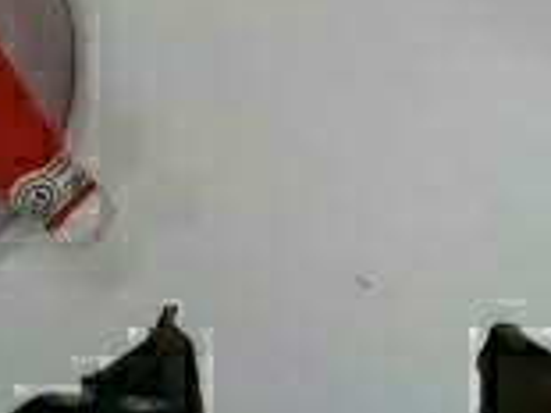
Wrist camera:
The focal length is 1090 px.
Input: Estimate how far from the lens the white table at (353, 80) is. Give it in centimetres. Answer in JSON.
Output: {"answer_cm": 55.2}
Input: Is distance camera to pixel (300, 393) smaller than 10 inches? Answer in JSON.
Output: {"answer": false}
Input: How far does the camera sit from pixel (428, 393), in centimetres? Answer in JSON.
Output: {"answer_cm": 55.8}
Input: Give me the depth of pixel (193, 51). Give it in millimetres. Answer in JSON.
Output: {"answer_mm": 539}
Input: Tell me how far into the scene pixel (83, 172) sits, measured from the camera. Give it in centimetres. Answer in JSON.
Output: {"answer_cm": 49.5}
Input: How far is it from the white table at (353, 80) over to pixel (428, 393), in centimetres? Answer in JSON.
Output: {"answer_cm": 15.8}
